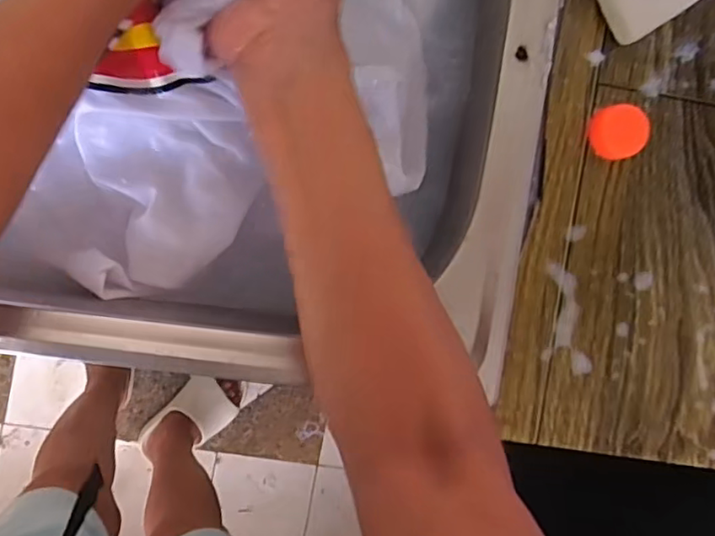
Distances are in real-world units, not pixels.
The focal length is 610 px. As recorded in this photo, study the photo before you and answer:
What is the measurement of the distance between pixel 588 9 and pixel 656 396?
0.239m

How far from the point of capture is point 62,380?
3.555 feet

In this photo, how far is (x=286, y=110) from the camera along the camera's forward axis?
29.9cm

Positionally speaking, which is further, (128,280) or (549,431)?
(549,431)

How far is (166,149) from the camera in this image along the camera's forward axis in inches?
13.81

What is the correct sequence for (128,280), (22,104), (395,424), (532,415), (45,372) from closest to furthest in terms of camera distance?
(22,104), (395,424), (128,280), (532,415), (45,372)

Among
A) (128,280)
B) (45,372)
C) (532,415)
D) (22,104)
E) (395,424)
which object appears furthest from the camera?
(45,372)

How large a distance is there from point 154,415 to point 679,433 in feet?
3.048

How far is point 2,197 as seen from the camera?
24.8 centimetres

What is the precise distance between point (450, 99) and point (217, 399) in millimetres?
850

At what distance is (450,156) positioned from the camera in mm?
401

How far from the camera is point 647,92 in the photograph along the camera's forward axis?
386 mm

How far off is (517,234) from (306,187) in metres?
0.135

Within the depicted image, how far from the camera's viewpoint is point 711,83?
394 millimetres

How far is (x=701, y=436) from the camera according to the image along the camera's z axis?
415 millimetres

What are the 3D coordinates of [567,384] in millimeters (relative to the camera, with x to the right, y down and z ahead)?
(124, 70, 389)

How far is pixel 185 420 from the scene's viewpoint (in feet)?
3.502

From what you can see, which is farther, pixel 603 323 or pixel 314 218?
pixel 603 323

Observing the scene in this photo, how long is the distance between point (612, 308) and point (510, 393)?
81 millimetres

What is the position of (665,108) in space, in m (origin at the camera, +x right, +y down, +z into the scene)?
(0.181, -0.096, 0.389)

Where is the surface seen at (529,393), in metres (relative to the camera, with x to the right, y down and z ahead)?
(0.101, 0.075, 0.385)

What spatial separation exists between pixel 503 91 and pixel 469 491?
22.3 cm
